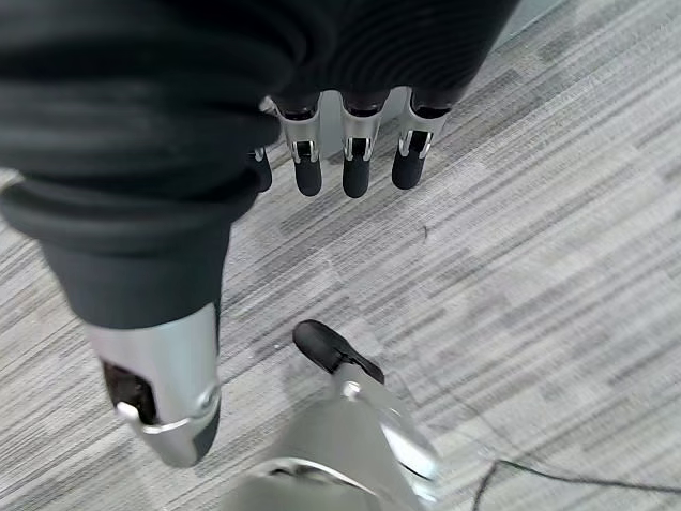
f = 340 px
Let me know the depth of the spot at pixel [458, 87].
4.2 in.
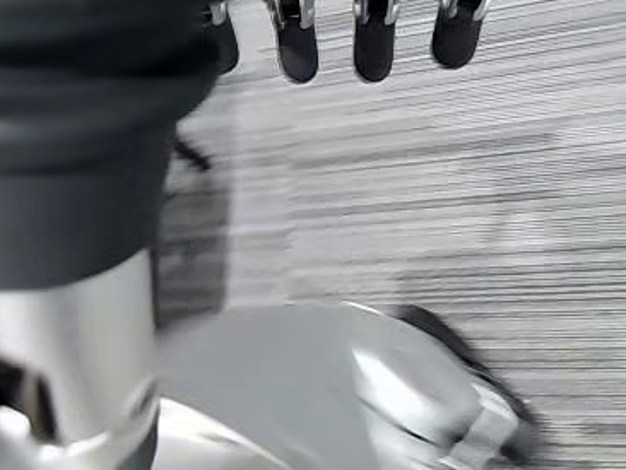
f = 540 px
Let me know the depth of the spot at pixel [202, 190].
30.8 in.
